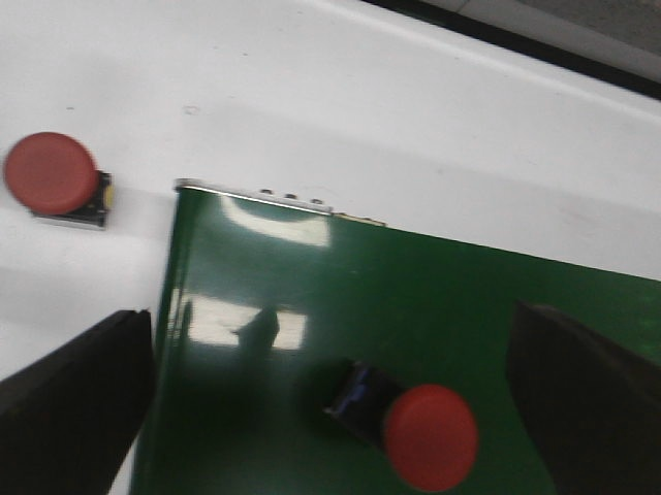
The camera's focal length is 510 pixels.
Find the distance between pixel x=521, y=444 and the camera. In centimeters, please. 28.9 centimeters
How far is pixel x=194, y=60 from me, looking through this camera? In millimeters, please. 336 millimeters
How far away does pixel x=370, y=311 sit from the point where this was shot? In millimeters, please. 275 millimeters
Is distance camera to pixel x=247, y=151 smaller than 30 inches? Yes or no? Yes
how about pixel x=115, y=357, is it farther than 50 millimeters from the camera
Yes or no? Yes
